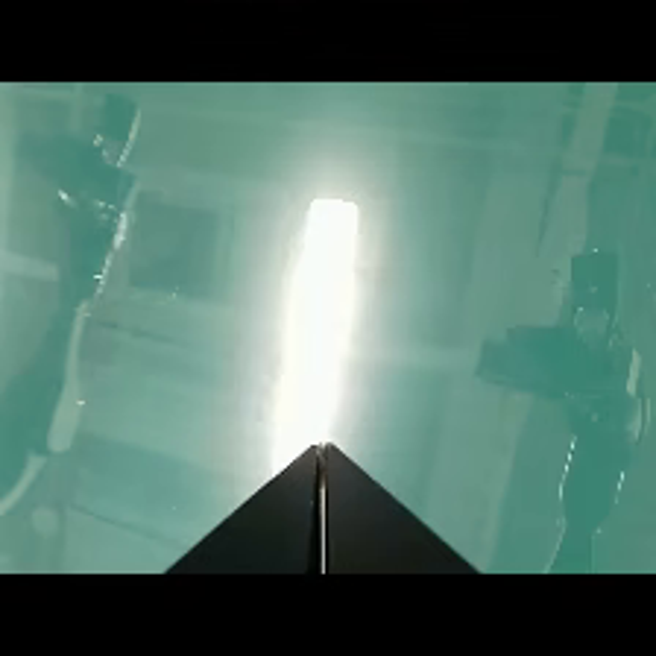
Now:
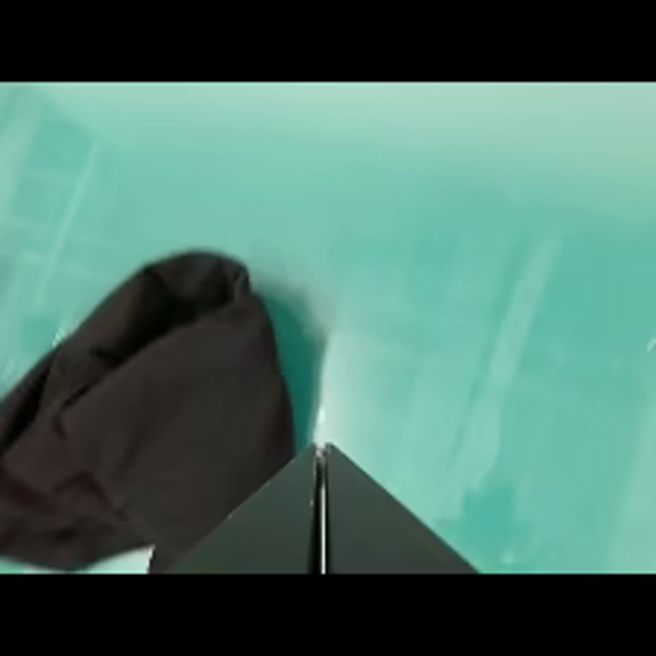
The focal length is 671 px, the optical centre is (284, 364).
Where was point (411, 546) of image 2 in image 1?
on the gripper
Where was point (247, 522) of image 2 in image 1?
on the gripper
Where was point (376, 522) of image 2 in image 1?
on the gripper
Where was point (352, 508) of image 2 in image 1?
on the gripper
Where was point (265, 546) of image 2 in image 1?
on the gripper
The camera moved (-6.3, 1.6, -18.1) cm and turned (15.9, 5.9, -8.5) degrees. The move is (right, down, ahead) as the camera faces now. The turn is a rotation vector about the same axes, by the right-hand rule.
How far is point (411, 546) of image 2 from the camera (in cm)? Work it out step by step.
Match in image 1: it moves with the camera, so can't triangulate
Depth by eye ≈ 11.2 cm
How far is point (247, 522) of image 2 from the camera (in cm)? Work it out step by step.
Match in image 1: it moves with the camera, so can't triangulate
Depth by eye ≈ 12.2 cm
